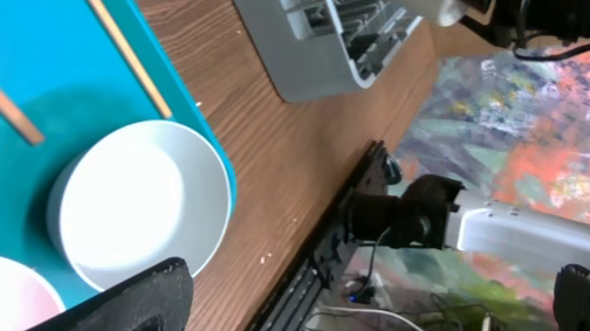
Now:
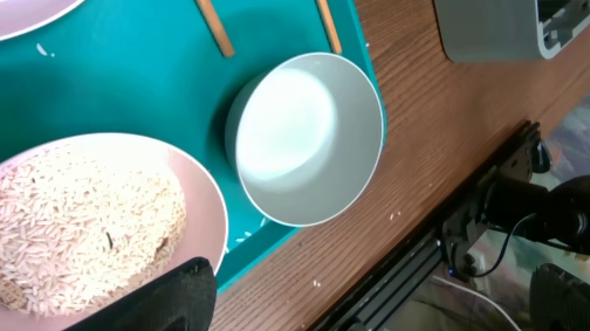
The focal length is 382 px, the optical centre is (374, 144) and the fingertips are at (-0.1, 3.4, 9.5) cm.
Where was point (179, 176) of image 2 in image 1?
out of view
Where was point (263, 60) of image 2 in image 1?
[83, 138]
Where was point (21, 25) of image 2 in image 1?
out of view
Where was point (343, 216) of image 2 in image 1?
[210, 273]
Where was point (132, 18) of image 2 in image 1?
out of view
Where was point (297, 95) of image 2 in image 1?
[133, 165]
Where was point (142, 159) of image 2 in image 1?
out of view
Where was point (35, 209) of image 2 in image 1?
out of view
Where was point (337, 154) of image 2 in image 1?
[187, 217]
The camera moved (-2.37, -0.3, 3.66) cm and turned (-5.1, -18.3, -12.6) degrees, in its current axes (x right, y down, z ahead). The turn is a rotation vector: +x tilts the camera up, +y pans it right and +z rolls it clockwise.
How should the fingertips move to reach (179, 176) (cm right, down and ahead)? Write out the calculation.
Same point in image 1: out of view, so can't triangulate
Estimated depth ≈ 21.7 cm
Right of the camera = (x - centre x) × depth / focal length = (179 - 374) × 21.7 / 382 = -11.1 cm
Down from the camera = (y - centre y) × depth / focal length = (176 - 144) × 21.7 / 382 = 1.8 cm
From the fingertips = (right, down, depth) - fingertips = (-11.1, 1.8, 21.7) - (-0.1, 3.4, 9.5) = (-11.0, -1.6, 12.2) cm
Would closing now pinch that exact spot? no
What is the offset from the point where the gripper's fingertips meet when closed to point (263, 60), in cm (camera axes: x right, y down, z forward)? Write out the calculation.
Same point in image 1: (83, 138)
Lens distortion: small, but the point shifts too little to triangulate reliably
Estimated depth ≈ 27.2 cm
Right of the camera = (x - centre x) × depth / focal length = (263 - 374) × 27.2 / 382 = -7.9 cm
Down from the camera = (y - centre y) × depth / focal length = (60 - 144) × 27.2 / 382 = -6.0 cm
From the fingertips = (right, down, depth) - fingertips = (-7.9, -6.0, 27.2) - (-0.1, 3.4, 9.5) = (-7.8, -9.4, 17.7) cm
Would closing now pinch that exact spot? no
